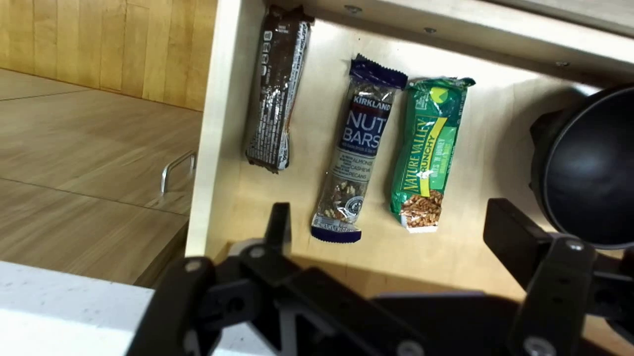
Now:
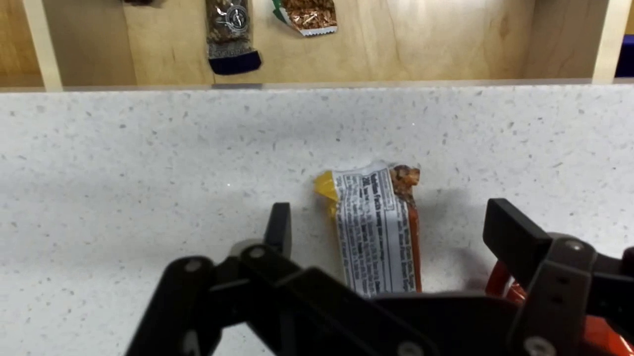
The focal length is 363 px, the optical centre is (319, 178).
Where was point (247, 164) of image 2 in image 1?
out of view
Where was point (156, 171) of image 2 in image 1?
out of view
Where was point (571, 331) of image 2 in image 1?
on the gripper
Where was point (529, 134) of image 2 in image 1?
out of view
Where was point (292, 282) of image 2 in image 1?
on the gripper
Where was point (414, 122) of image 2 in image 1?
out of view
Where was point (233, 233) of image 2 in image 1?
out of view
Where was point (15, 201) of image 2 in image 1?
out of view
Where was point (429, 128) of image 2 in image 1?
out of view
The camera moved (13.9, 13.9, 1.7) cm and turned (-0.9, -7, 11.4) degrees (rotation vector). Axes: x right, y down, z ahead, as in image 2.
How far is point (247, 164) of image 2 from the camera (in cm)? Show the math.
Match in image 1: out of view, so can't triangulate
Estimated depth ≈ 18.5 cm
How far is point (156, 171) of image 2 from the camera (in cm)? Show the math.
Match in image 1: out of view, so can't triangulate
Estimated depth ≈ 18.9 cm
